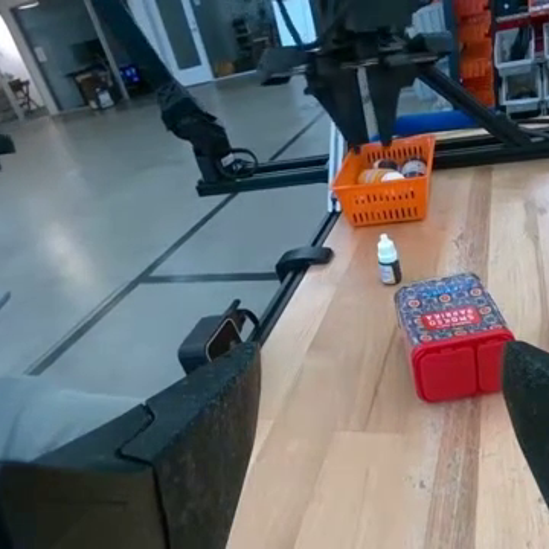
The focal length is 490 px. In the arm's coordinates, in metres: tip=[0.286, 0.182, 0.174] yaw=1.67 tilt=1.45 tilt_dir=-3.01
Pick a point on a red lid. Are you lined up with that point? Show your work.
Red lid: at (456, 363)
Spot straight below the gripper: below the picture
Offset right in the picture ≈ 0.034 m
Offset up in the picture ≈ 0.162 m
Picture right, in the arm's axes = (cos(yaw), sin(yaw)) = (cos(1.67), sin(1.67)) = (-0.099, 0.995)
Picture up, in the arm's axes = (-sin(yaw), cos(yaw)) = (-0.995, -0.099)
Move = offset right × picture right + offset up × picture up = 0.034 × (-0.099, 0.995) + 0.162 × (-0.995, -0.099) = (-0.165, 0.018) m
New position = tip + move = (0.286, 0.182) + (-0.165, 0.018) = (0.121, 0.200) m
Length of the move = √((-0.165)² + 0.018²) = 0.166 m
Lined up (within 0.02 m)? 0.166 ≥ 0.02, so no
